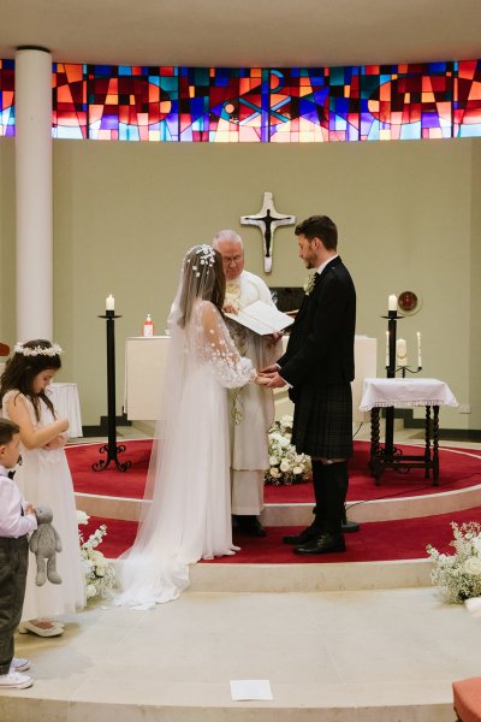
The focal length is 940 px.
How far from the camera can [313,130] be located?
1181 centimetres

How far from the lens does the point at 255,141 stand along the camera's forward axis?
1178 centimetres

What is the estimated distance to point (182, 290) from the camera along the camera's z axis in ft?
17.2

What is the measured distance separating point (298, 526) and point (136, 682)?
2.39 m

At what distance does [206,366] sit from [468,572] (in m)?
1.77

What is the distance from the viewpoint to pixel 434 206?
11430 mm

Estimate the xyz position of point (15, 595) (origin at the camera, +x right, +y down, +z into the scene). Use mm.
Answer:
(-886, 919, 3686)

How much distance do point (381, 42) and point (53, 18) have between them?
369cm

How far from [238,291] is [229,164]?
6.16m

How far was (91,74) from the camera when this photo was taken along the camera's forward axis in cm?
1176

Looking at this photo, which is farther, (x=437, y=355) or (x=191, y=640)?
(x=437, y=355)

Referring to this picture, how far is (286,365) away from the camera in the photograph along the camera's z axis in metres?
5.20

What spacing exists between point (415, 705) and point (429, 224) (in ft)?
28.2

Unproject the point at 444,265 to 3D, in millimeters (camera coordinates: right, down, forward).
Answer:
(2483, -1165, 11422)

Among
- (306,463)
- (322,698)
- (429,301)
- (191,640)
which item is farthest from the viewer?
(429,301)

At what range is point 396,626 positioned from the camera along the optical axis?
4488 mm

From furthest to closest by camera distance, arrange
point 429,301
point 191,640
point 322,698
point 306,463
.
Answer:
point 429,301 > point 306,463 > point 191,640 > point 322,698

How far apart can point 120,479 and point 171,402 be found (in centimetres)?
194

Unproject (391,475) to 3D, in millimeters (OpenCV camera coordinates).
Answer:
(1166, 888, 7246)

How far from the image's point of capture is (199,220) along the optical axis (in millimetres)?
11625

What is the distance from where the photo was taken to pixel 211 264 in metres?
5.16

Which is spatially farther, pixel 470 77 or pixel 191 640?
pixel 470 77

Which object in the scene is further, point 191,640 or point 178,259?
point 178,259
